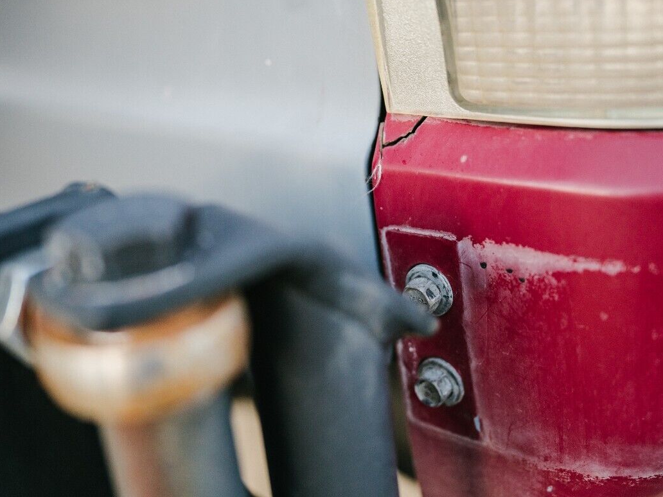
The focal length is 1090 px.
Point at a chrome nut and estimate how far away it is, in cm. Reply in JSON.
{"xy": [13, 300], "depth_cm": 31.6}
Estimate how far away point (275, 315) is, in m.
0.334
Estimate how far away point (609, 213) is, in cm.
34.4
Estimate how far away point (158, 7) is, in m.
0.466
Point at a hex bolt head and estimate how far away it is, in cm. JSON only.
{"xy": [119, 238], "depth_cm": 28.3}
